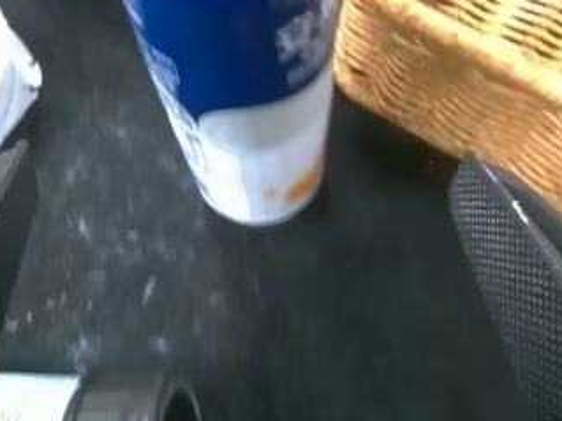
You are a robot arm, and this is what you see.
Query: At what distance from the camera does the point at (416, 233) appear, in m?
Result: 0.23 m
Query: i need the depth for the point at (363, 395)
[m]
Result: 0.21 m
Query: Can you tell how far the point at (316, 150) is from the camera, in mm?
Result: 182 mm
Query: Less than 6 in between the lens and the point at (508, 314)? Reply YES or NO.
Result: YES
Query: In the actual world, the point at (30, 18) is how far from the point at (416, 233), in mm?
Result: 202 mm
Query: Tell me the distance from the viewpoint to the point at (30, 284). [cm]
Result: 22 cm
